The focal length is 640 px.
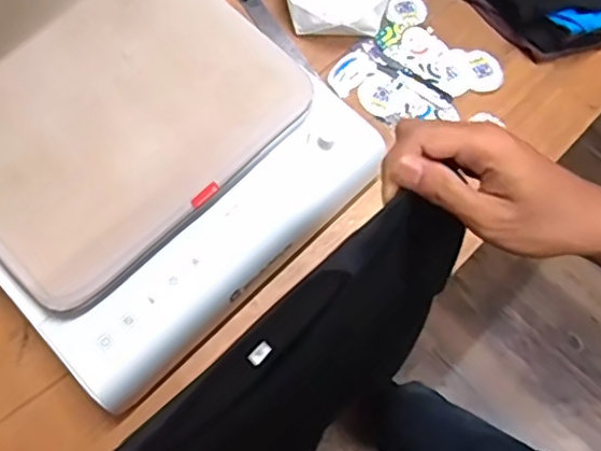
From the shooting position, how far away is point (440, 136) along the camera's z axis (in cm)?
37.4

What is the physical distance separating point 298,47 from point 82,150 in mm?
330

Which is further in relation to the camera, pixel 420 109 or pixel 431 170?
pixel 420 109

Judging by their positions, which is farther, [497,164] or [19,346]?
[19,346]

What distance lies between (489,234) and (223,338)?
0.444 meters

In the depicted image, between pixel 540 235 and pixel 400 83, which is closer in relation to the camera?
pixel 540 235

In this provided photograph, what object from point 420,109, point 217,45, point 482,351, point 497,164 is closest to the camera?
point 497,164

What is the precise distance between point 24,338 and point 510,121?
666 millimetres

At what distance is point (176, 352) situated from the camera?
0.686m

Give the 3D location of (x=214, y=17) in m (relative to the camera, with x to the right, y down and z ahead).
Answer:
(-0.106, -0.255, 0.772)

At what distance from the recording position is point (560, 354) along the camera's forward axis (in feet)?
5.056

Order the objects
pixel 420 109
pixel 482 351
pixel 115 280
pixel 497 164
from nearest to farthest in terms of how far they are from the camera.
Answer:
pixel 497 164
pixel 115 280
pixel 420 109
pixel 482 351

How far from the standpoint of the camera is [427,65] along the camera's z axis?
864 millimetres

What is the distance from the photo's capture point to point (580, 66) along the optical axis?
86.6 centimetres

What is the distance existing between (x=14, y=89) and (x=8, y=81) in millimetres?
13

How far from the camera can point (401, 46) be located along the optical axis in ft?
2.845

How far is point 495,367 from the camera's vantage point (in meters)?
1.524

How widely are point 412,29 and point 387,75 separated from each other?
82 millimetres

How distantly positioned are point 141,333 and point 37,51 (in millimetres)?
356

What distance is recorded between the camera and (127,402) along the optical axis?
0.671 meters

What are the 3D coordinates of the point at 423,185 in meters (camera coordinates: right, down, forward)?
(0.072, -0.024, 0.376)

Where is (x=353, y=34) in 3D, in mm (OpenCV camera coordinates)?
(71, -256, 850)

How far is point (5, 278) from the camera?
0.684m
